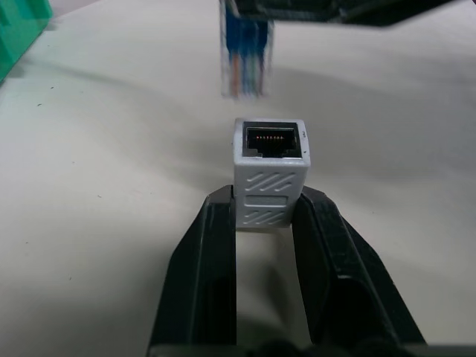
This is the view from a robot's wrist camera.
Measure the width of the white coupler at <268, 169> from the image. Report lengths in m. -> 0.020 metres
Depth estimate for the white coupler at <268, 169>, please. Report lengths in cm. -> 8.0 centimetres
